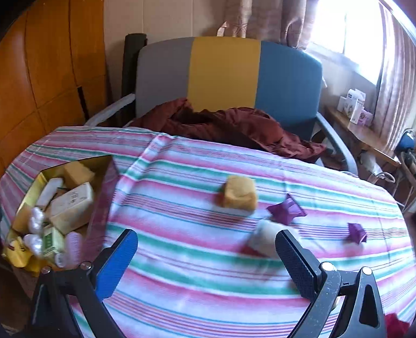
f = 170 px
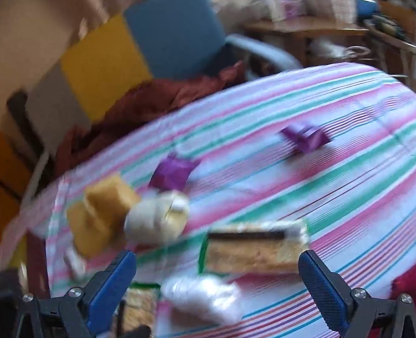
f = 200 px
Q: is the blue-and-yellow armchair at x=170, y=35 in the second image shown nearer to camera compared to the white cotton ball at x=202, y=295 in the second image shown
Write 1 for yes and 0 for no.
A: 0
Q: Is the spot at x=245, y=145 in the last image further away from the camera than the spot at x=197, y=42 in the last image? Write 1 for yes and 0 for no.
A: 0
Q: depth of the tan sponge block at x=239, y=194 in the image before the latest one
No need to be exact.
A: 28cm
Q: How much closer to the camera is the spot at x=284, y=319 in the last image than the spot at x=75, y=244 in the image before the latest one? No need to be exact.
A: 5cm
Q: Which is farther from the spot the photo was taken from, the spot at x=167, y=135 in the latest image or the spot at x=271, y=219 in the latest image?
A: the spot at x=167, y=135 in the latest image
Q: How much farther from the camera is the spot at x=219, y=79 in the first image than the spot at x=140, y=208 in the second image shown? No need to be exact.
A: 59cm
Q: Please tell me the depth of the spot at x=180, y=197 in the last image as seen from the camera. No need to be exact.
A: 21cm
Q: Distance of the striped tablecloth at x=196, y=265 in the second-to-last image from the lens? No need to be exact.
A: 21cm
